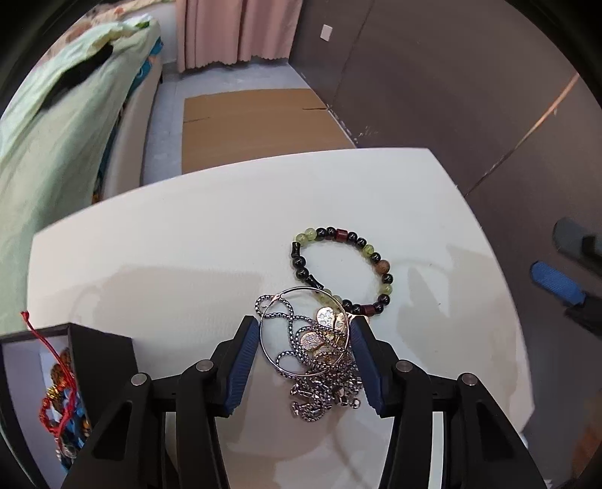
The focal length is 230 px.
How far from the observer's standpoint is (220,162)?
28.42 inches

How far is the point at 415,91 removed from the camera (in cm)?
51.0

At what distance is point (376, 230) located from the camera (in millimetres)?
170

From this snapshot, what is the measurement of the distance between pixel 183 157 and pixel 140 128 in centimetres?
21.4

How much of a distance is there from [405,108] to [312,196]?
2.261 ft

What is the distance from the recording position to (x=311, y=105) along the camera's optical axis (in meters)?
0.95

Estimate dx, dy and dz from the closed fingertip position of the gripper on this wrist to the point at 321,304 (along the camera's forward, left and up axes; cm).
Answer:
(1.0, -1.2, 0.8)

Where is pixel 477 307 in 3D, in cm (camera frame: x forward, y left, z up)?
(16.4, -15.9, -4.1)

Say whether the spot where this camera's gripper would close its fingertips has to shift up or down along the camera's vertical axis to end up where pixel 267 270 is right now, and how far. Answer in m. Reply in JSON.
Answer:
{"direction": "up", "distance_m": 0.029}

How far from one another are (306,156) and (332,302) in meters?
0.12

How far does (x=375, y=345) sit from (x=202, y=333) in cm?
9.3

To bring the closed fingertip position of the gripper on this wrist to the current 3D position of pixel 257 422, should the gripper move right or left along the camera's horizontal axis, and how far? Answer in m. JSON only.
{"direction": "left", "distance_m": 0.026}

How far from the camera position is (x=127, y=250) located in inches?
4.90

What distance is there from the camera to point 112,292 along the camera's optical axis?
4.43 inches

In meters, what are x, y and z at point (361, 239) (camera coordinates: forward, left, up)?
(0.157, -0.040, 0.015)

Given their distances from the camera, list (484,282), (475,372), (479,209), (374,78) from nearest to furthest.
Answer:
(475,372)
(484,282)
(479,209)
(374,78)

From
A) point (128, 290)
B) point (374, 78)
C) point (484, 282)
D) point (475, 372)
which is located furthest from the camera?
point (374, 78)

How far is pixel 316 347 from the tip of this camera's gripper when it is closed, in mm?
18

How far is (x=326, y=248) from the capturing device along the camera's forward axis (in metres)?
0.16

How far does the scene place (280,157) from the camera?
0.18 meters

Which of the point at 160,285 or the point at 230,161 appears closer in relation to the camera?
the point at 160,285

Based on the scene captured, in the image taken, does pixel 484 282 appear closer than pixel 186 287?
No

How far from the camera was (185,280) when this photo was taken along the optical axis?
5.04 inches

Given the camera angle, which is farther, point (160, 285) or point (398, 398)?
point (160, 285)

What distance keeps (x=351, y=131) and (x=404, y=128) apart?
0.31m

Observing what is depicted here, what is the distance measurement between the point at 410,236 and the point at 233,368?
16.2cm

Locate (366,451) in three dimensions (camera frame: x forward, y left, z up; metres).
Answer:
(0.108, -0.041, -0.122)
